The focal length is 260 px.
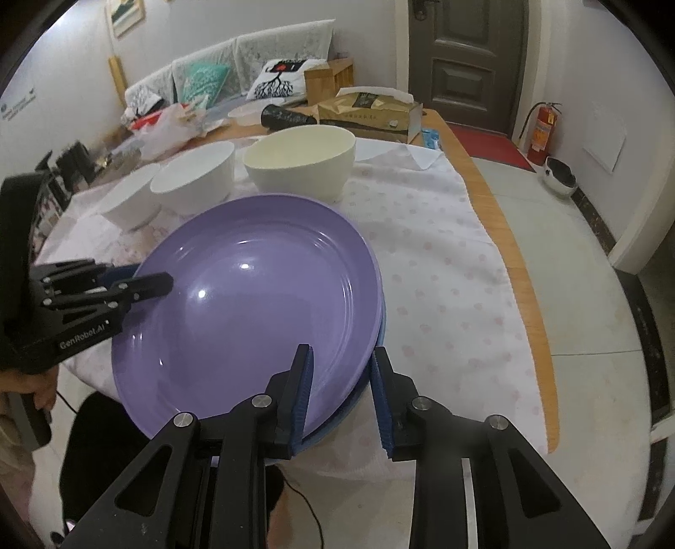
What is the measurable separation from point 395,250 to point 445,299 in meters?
0.06

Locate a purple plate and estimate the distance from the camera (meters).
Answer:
(253, 308), 0.177 meters

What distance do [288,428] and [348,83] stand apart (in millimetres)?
1591

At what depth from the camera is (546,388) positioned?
0.458 feet

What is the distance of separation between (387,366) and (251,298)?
0.12m

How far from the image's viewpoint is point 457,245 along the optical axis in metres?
0.22

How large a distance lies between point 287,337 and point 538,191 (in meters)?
1.59

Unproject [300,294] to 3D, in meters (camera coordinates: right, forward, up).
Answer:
(-0.024, 0.176, -0.004)

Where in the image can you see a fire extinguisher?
(542,131)

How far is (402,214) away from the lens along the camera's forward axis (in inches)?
9.90

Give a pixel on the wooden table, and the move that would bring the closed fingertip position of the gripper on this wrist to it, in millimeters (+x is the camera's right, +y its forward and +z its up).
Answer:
(524, 270), offset (181, 75, 54)

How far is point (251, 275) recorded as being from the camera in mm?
191

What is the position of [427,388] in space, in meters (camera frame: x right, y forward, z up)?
(0.060, 0.155, -0.066)

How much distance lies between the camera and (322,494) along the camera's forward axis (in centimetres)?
12.0

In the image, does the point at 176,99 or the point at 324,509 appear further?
the point at 176,99

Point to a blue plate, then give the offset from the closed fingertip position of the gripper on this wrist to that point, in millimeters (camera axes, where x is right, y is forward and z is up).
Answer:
(350, 405), offset (5, -19, -17)

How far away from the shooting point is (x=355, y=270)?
16.3cm

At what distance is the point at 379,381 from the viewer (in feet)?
0.31

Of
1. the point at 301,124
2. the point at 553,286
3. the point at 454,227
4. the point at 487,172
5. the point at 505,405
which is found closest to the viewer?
the point at 505,405

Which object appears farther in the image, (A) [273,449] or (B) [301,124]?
(B) [301,124]

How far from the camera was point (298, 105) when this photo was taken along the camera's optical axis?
0.92 meters
